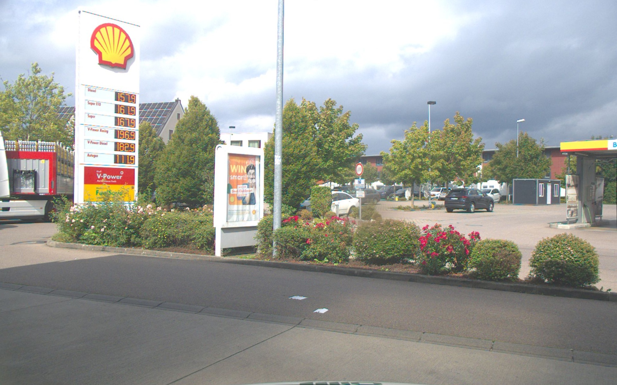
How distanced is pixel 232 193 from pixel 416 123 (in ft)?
91.4

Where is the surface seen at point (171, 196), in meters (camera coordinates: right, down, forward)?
(-8.94, 0.41, 32.69)

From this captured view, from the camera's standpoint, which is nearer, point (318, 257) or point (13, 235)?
point (318, 257)

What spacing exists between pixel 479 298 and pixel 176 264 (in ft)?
22.0

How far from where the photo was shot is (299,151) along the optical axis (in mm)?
26341

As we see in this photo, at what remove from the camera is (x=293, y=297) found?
787cm

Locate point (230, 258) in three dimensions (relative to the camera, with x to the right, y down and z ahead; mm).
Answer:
(-1858, 1470, 11613)

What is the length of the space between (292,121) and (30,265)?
1706 cm

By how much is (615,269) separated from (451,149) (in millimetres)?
30410

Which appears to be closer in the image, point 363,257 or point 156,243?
point 363,257

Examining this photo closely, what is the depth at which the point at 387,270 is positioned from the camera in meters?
9.89

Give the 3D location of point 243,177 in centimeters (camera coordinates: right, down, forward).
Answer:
(-181, -29, 1346)

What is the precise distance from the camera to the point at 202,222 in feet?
46.9

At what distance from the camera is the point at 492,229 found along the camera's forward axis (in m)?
22.1

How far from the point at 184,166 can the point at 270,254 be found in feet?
67.4

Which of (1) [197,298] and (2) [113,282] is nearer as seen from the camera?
(1) [197,298]

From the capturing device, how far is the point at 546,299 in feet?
25.1

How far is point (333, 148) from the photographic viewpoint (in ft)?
97.2

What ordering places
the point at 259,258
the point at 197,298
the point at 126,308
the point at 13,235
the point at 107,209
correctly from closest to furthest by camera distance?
the point at 126,308
the point at 197,298
the point at 259,258
the point at 107,209
the point at 13,235

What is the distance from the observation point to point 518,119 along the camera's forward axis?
175ft

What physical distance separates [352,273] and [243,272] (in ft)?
7.15

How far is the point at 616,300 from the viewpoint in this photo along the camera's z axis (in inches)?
299

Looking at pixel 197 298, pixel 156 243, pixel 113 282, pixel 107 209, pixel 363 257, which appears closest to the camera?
pixel 197 298
